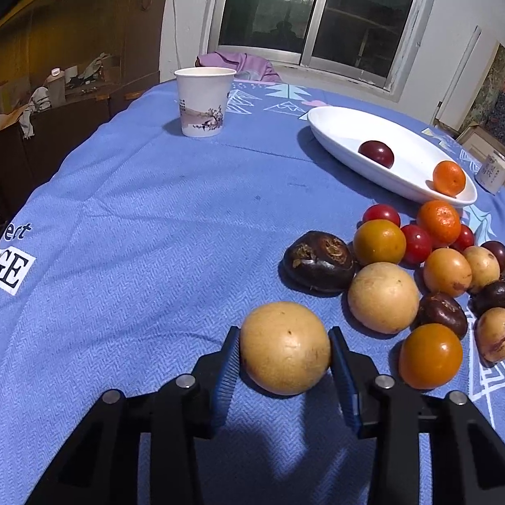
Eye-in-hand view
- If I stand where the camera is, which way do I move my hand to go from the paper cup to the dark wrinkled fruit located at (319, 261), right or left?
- Right
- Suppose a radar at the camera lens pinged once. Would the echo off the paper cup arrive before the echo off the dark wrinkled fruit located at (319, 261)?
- No
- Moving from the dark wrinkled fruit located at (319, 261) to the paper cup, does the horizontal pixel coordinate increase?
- No
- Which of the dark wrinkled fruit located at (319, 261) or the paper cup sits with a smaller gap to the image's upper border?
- The paper cup
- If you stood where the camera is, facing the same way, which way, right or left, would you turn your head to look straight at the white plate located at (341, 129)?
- Right
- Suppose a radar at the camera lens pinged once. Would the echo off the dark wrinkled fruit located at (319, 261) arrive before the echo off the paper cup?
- Yes
